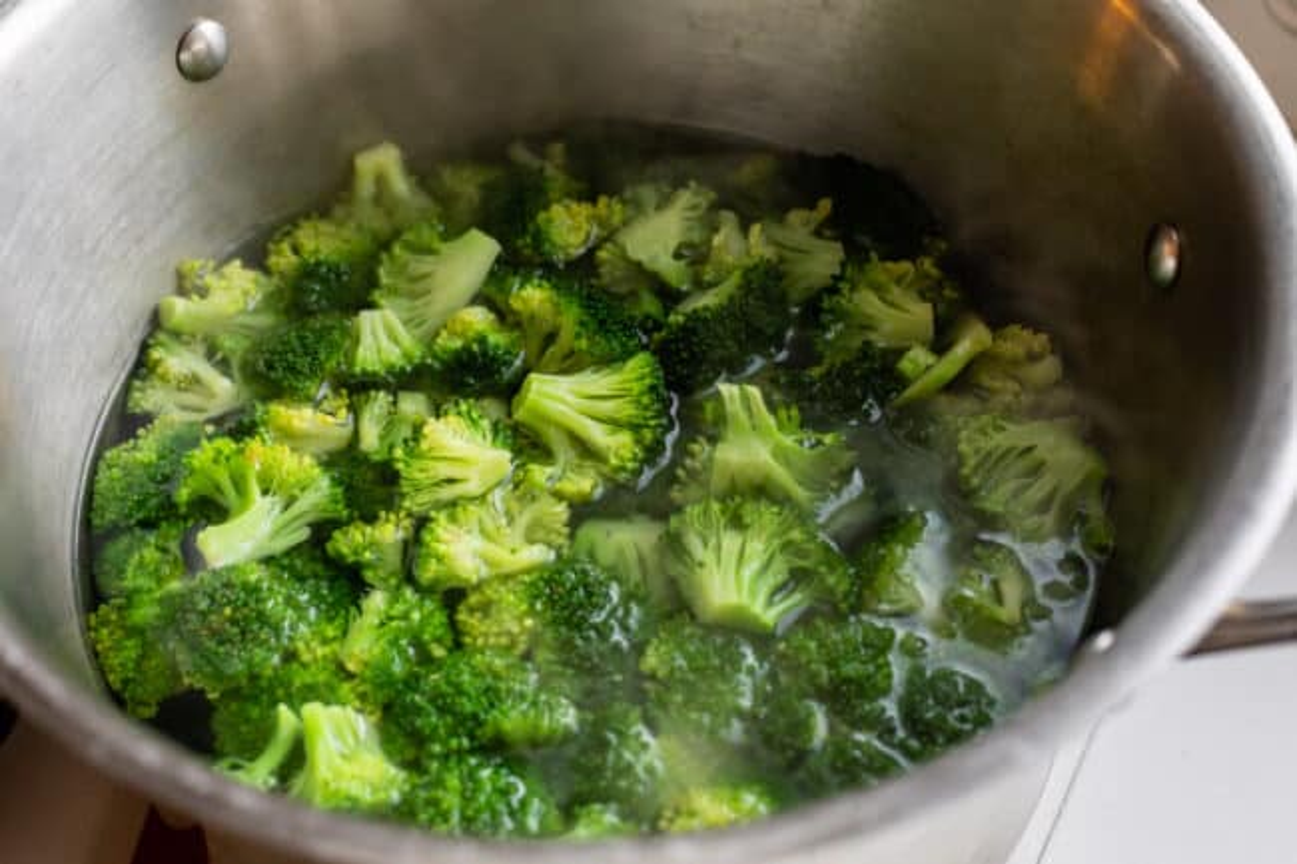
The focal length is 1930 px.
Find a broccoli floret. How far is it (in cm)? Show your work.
Position in the image: (475, 707)
Endpoints: (384, 715), (571, 703)
Size in pixels = sqrt((571 - 384)^2 + (715 - 703)^2) = 187 px
True size: about 4.5 cm
Depth = focal length * true size / size in pixels = 1930 * 4.5 / 187 = 46.4 cm
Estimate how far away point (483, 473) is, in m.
0.507
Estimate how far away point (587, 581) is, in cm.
48.3
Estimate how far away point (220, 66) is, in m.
0.556
